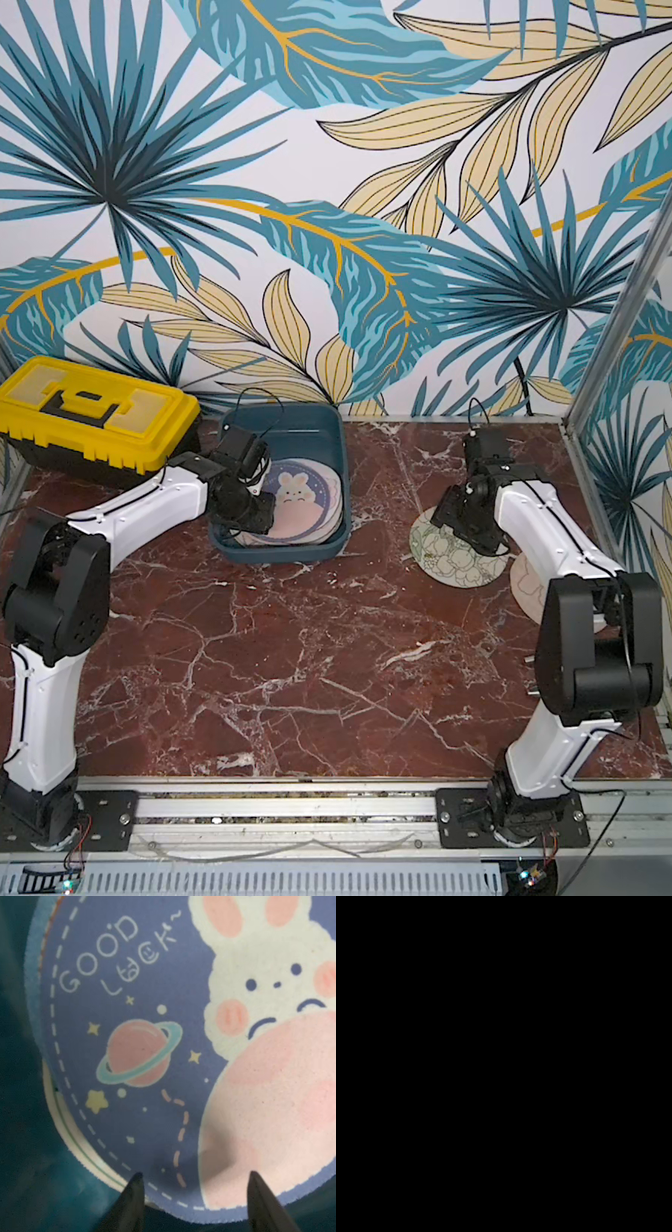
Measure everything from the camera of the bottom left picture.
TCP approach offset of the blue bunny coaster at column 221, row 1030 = 3.4 cm
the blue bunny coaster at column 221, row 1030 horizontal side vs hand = right
